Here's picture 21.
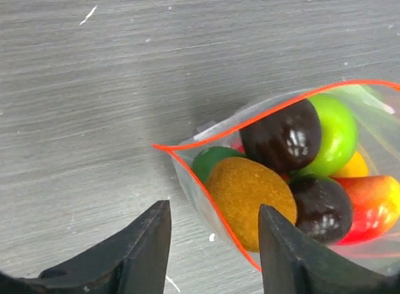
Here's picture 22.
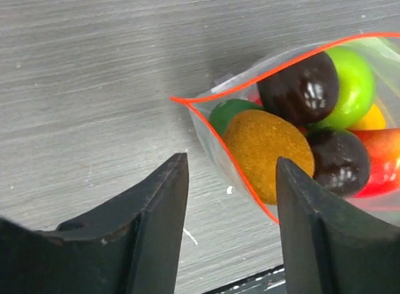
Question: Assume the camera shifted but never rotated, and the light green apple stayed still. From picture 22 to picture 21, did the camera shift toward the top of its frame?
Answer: yes

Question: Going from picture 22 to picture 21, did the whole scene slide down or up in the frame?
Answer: down

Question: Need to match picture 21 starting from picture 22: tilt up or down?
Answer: up

